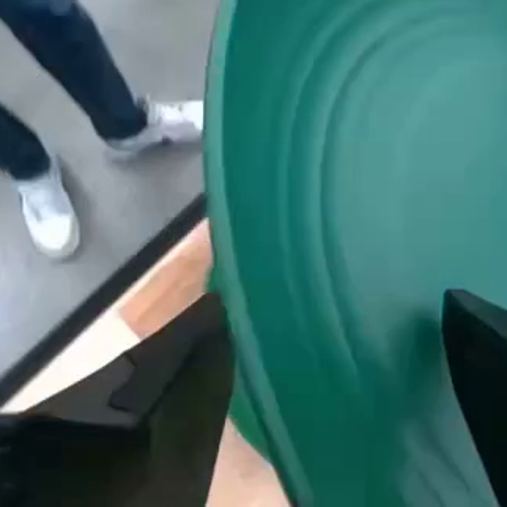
How do I reposition the tool tip sideways and up or down so it's aimed at the dark green plate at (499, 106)?
A) left: 4.7 centimeters, up: 3.7 centimeters B) right: 4.7 centimeters, down: 3.7 centimeters C) right: 4.7 centimeters, up: 3.7 centimeters D) left: 4.7 centimeters, down: 3.7 centimeters
C
How far back from the lens is the dark green plate?
A) 3.5 centimeters B) 1.7 centimeters C) 7.1 centimeters D) 14.2 centimeters
D
